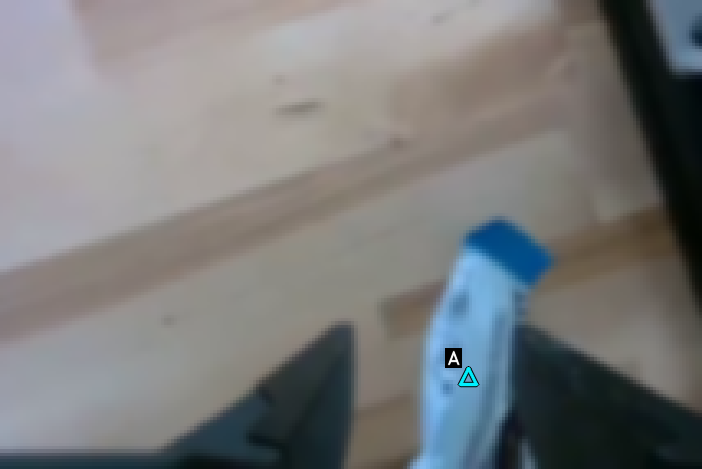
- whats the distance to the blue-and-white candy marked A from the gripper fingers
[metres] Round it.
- 0.02 metres.
